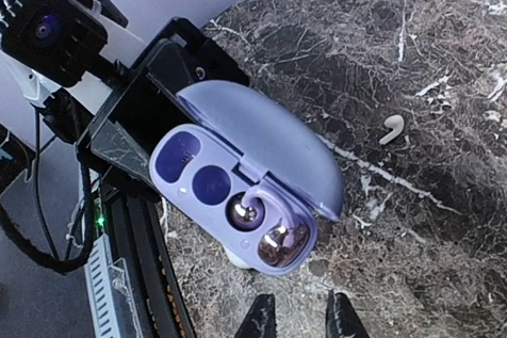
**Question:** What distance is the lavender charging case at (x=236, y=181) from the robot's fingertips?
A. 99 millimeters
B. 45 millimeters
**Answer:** B. 45 millimeters

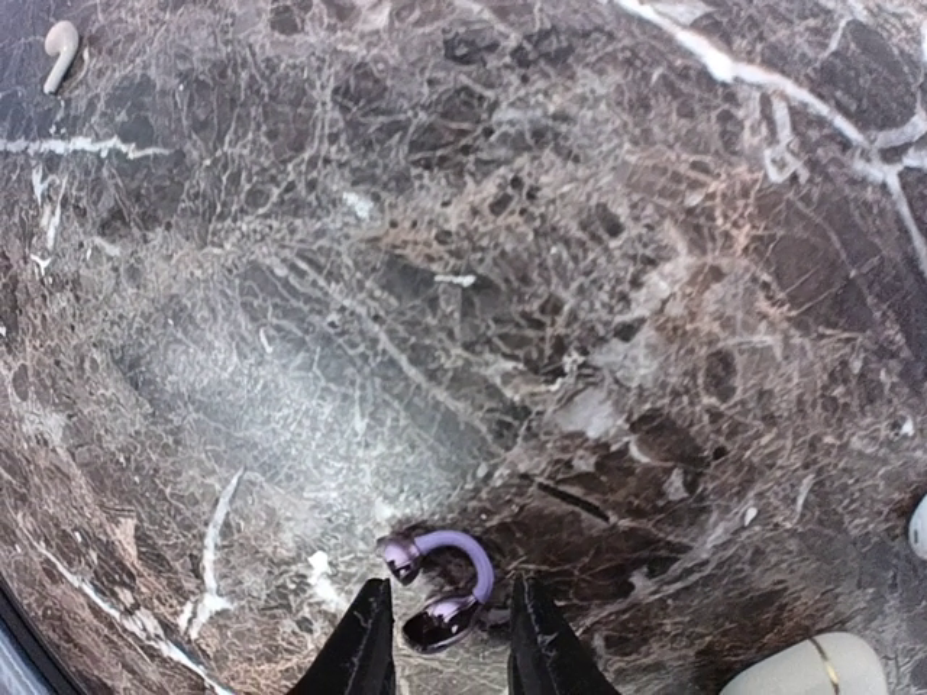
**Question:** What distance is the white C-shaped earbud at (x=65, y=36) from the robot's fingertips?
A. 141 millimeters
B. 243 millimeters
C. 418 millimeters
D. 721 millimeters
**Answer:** B. 243 millimeters

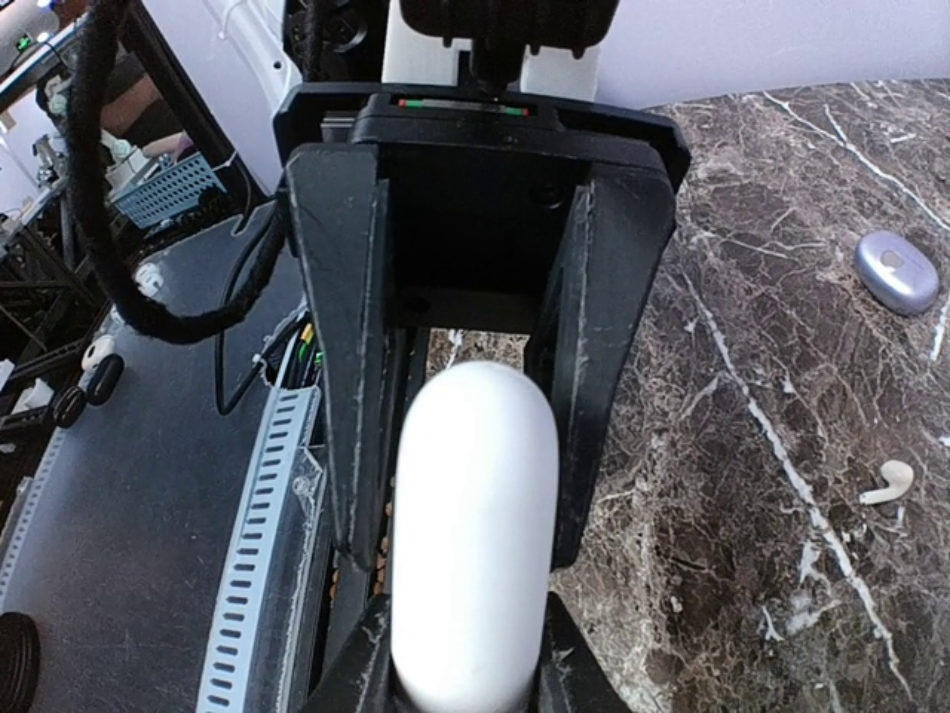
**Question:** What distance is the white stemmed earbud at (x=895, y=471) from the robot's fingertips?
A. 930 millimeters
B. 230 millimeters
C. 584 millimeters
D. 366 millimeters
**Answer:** B. 230 millimeters

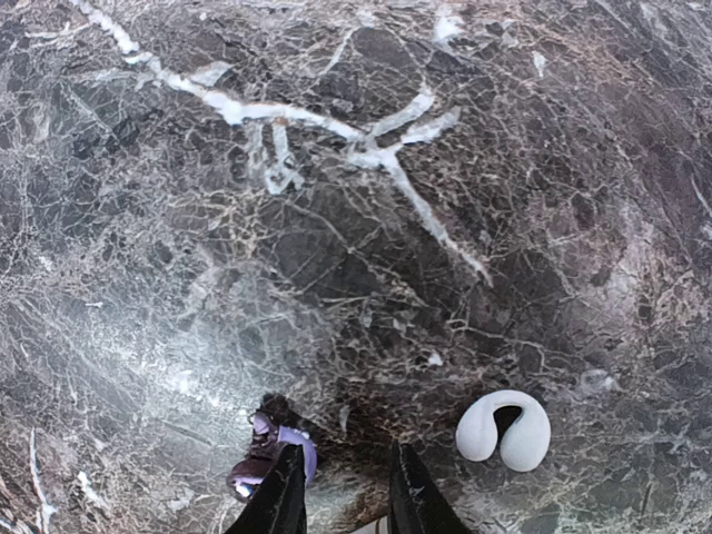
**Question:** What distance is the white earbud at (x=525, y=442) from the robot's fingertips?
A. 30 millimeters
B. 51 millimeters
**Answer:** B. 51 millimeters

